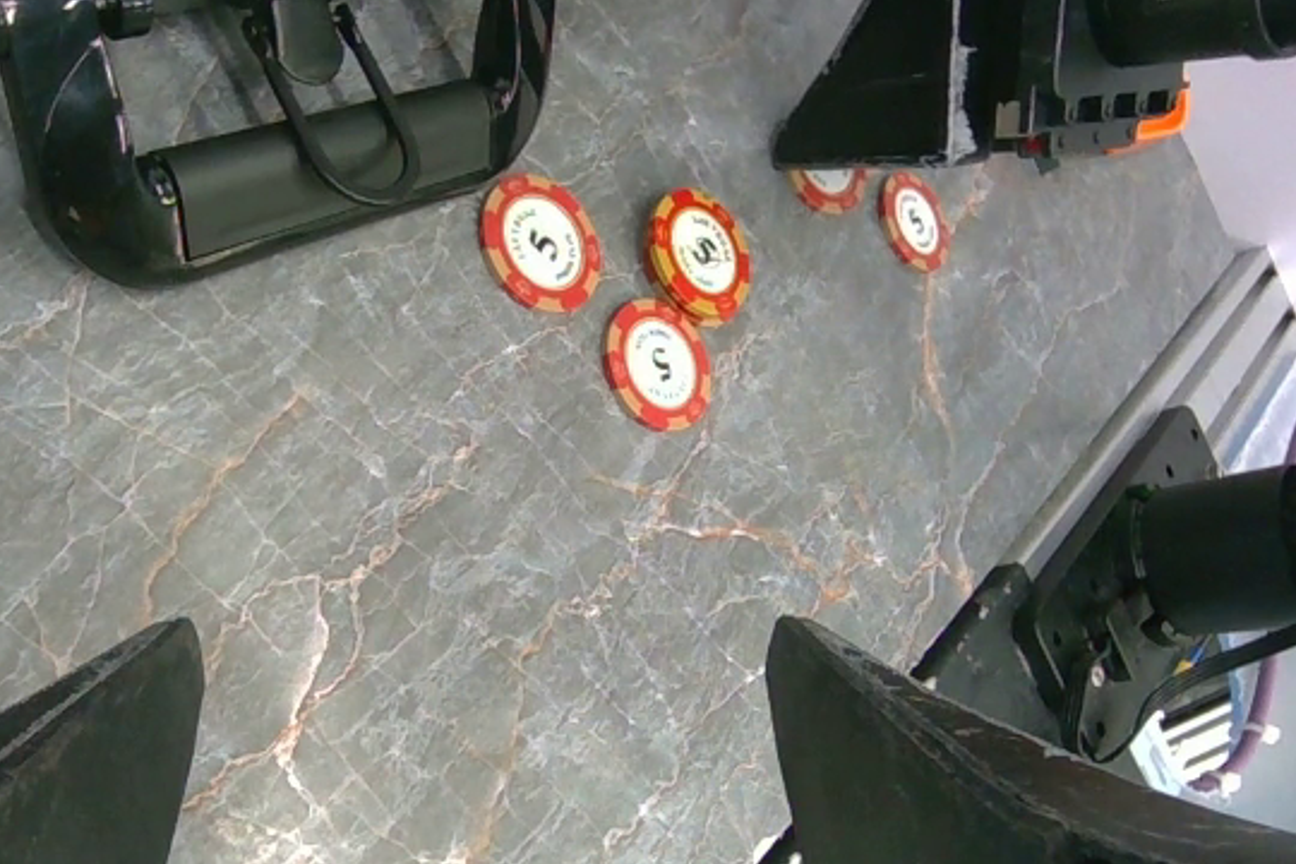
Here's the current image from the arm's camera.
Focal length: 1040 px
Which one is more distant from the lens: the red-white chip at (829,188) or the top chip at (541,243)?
The red-white chip
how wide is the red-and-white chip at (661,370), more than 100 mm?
No
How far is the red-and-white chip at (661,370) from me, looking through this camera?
Approx. 30.2 cm
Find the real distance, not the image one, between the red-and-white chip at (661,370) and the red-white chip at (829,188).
Approx. 12.3 cm
